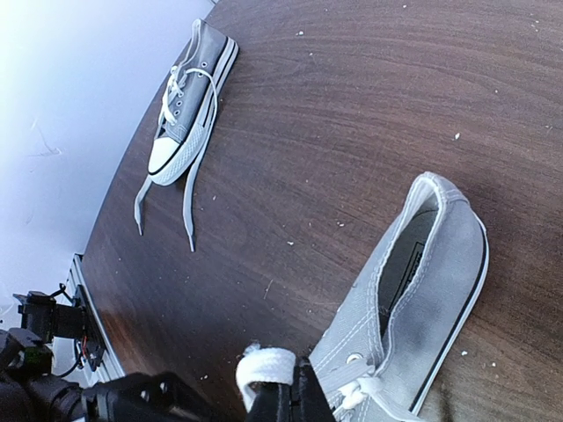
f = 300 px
For the spot at pixel <255, 331> versus the spot at pixel <390, 263>, the deeper object is the spot at pixel <255, 331>.
Seen from the camera, of the spot at pixel <246, 90> and the spot at pixel <489, 312> the further one is the spot at pixel <246, 90>.
The distance from the camera to the spot at pixel <339, 319> comes out to 152 mm.
Between the spot at pixel <269, 321> and the spot at pixel <439, 112>, the one more in the foreground is the spot at pixel <439, 112>.
